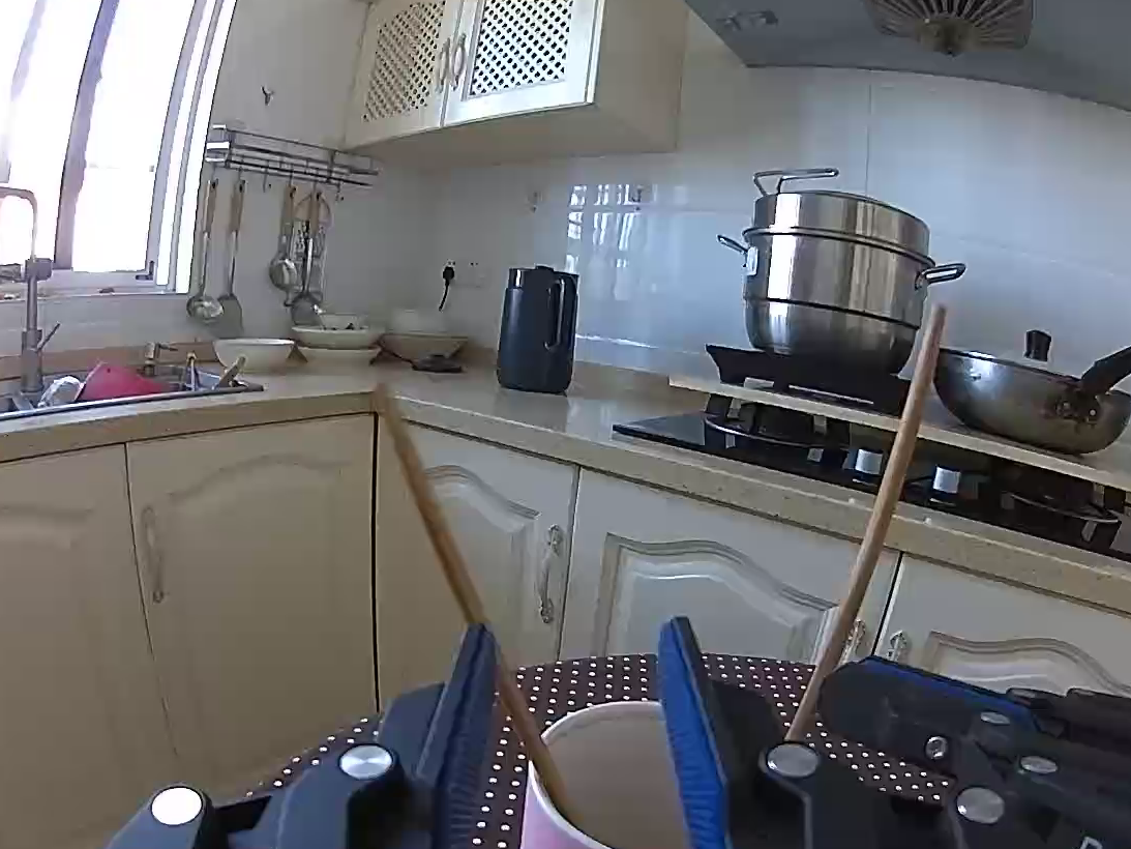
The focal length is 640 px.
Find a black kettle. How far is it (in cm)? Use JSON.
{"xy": [541, 298], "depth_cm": 110.5}
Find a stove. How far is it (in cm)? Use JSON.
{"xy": [943, 480], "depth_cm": 63.3}
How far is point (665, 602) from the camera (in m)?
0.759
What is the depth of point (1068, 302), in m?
0.843
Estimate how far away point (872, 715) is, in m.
0.123
